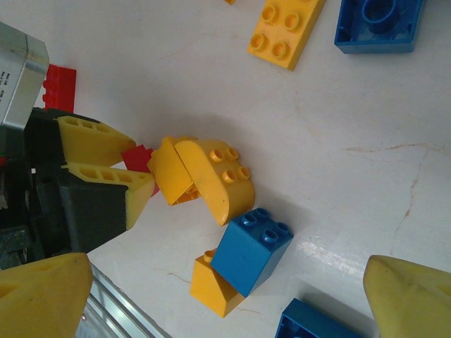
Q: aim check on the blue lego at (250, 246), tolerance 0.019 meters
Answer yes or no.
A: no
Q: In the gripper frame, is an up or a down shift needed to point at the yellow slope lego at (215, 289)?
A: It's down in the gripper's frame.
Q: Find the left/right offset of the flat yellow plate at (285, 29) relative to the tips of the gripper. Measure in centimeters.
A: That's 3.3 centimeters to the right.
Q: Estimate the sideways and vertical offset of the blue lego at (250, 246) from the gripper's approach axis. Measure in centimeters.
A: Go 1.3 centimeters to the right and 4.1 centimeters down.
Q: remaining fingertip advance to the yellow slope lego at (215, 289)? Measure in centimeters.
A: 5.8 centimeters ahead.
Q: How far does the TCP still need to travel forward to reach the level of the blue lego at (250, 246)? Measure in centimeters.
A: About 5.5 centimeters along the axis.
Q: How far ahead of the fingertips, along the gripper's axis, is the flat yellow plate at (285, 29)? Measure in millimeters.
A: Roughly 109 millimeters.
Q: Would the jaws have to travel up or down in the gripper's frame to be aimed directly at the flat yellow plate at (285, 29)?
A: The gripper should go up.
